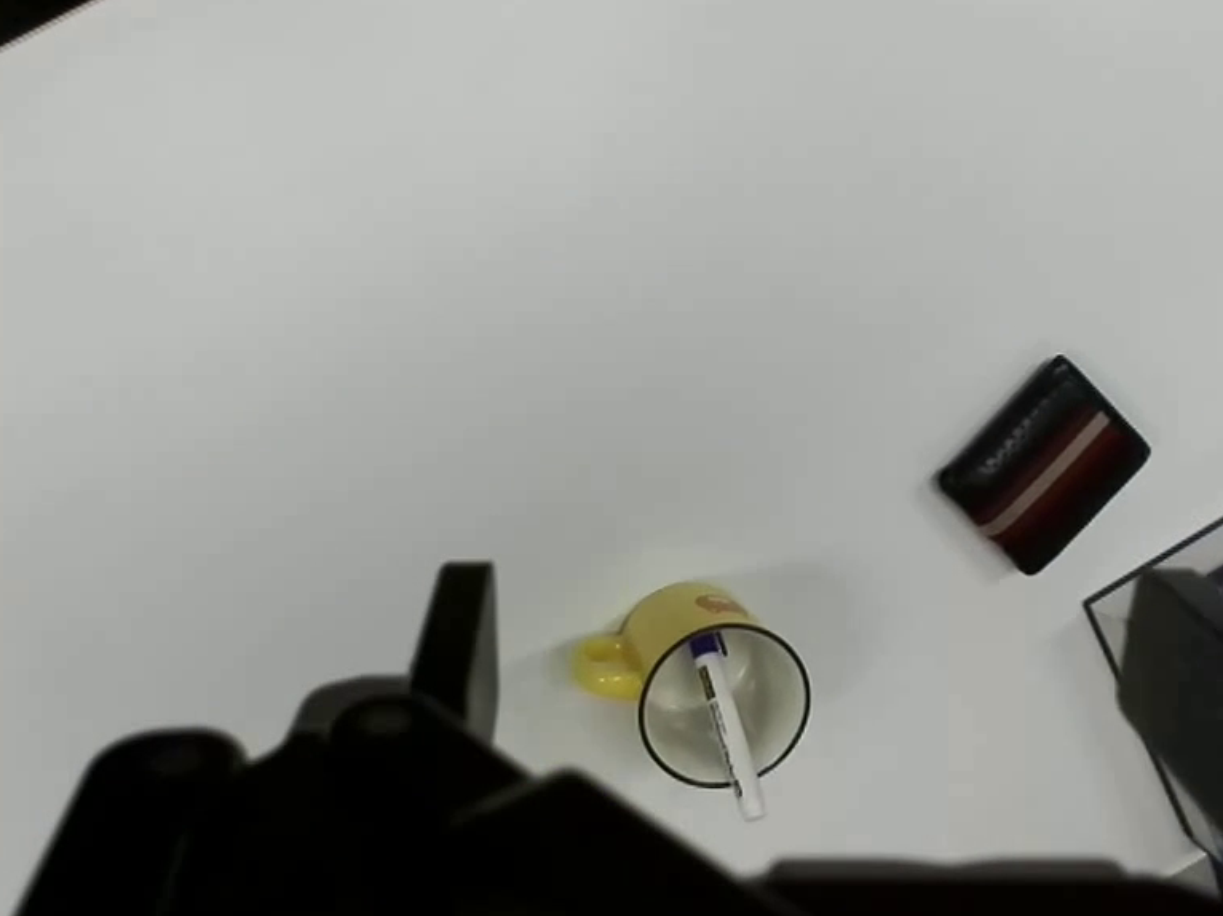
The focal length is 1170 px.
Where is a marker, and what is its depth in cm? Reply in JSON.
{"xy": [708, 650], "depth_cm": 66.1}
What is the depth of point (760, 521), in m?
0.698
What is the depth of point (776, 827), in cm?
75.4
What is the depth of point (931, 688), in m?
0.750
